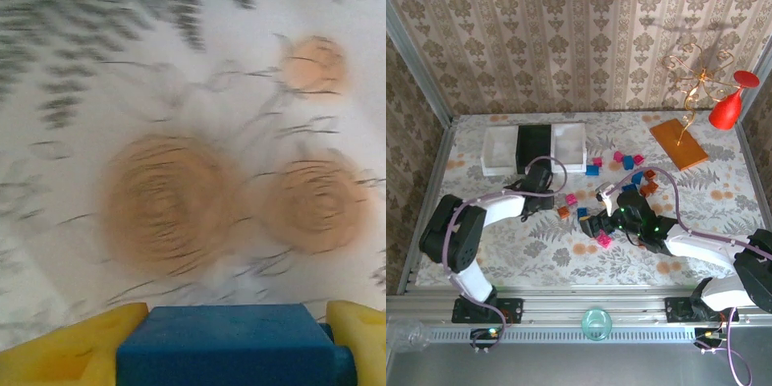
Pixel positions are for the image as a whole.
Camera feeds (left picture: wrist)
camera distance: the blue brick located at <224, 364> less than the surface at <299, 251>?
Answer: Yes.
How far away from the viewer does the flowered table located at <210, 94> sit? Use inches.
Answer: ~4.3 in.
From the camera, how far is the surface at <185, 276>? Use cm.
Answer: ~10.6 cm.
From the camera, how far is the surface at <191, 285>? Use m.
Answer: ~0.105 m.
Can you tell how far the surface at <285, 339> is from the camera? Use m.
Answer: ~0.070 m.
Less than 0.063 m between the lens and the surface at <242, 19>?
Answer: No.
